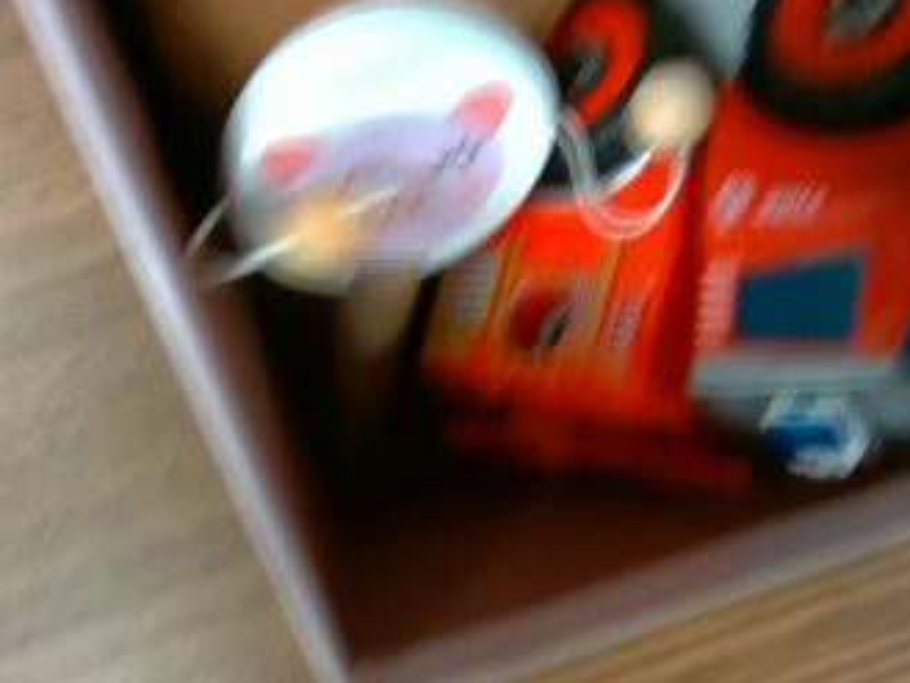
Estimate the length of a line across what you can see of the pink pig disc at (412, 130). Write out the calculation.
True size ≈ 4.6 cm
Endpoints: (233, 112), (552, 144)
Size in pixels = √((552 - 233)² + (144 - 112)²) = 321 px
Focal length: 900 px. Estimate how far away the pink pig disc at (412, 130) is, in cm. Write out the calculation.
Depth = focal length × true size / size in pixels = 900 × 4.6 / 321 = 12.9 cm
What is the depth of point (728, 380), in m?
0.129
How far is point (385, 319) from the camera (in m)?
0.157
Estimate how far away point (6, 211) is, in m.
0.187
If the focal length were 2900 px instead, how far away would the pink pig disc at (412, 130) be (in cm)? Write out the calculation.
Depth = focal length × true size / size in pixels = 2900 × 4.6 / 321 = 41.6 cm
